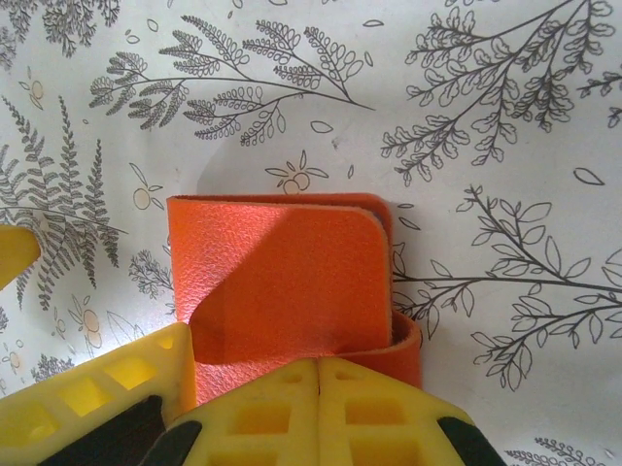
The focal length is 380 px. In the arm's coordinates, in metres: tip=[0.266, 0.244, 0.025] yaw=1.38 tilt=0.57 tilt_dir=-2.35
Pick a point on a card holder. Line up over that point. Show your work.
Card holder: pixel (282, 282)
Going straight down, the gripper lands at: (345, 350)
Gap right in the picture ≈ -0.012 m
Gap up in the picture ≈ 0.022 m
Picture right, in the arm's axes = (cos(yaw), sin(yaw)) = (cos(1.38), sin(1.38)) = (0.190, 0.982)
Picture up, in the arm's axes = (-sin(yaw), cos(yaw)) = (-0.982, 0.190)
Move = gap right · picture right + gap up · picture up = -0.012 · (0.190, 0.982) + 0.022 · (-0.982, 0.190) = (-0.024, -0.008) m
Target = tip + move = (0.266, 0.244) + (-0.024, -0.008) = (0.242, 0.236) m
Length of the move = √((-0.024)² + (-0.008)²) = 0.025 m
Lined up before moving (within 0.02 m)? 0.025 ≥ 0.02, so no
